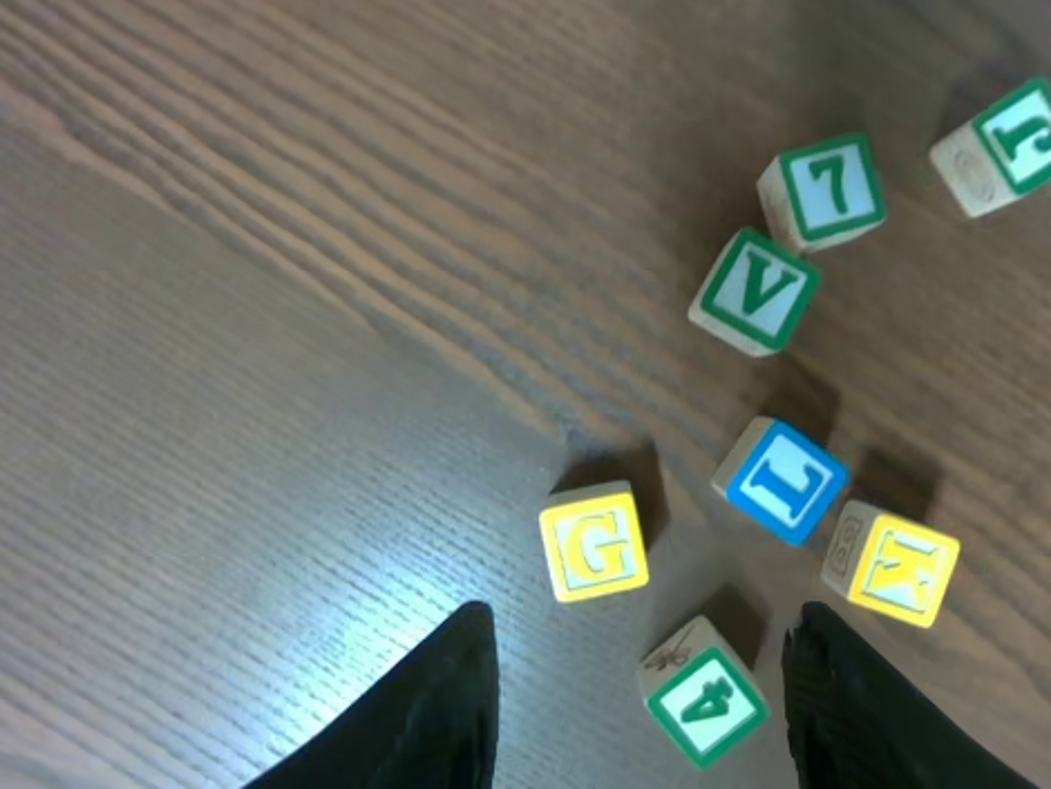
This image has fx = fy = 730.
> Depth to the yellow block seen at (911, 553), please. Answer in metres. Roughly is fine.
0.23 m
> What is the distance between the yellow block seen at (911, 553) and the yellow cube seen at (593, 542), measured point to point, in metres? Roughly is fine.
0.10 m
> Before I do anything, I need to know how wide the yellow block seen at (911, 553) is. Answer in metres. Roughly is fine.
0.03 m
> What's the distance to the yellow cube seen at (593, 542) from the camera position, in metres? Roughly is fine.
0.23 m
